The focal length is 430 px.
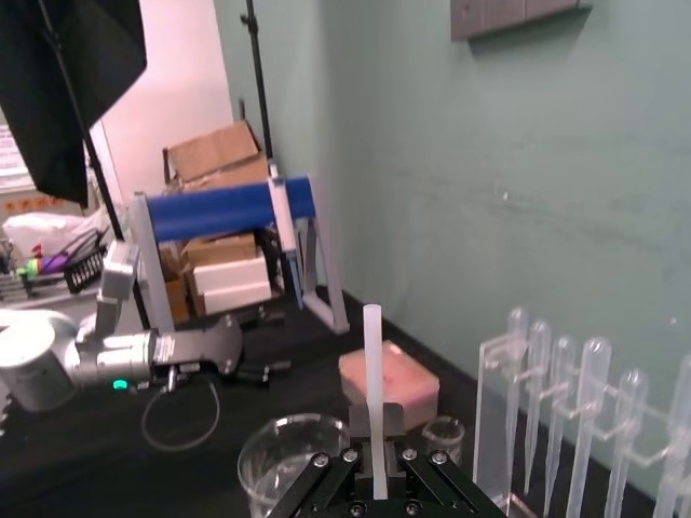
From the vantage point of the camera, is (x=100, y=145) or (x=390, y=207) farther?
(x=100, y=145)

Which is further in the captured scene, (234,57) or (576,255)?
(234,57)

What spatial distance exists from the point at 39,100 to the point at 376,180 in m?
0.886

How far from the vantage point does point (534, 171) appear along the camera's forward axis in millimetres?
748

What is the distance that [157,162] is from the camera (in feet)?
8.087

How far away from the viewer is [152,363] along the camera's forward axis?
46.2 centimetres

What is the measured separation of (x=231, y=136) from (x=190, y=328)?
117.8 centimetres

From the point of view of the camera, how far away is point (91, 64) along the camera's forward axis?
1.097 metres

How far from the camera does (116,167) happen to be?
2.380m

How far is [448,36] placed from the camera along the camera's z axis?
0.860 m

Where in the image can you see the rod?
(371, 378)

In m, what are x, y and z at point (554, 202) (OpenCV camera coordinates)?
(0.351, -0.109, 0.726)

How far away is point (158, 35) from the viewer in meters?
2.282

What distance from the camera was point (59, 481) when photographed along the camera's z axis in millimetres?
477

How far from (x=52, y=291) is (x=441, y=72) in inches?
46.76

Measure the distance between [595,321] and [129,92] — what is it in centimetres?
249.0

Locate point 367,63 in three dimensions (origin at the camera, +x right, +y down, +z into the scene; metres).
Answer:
(0.049, -0.547, 1.141)

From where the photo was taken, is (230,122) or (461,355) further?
(230,122)
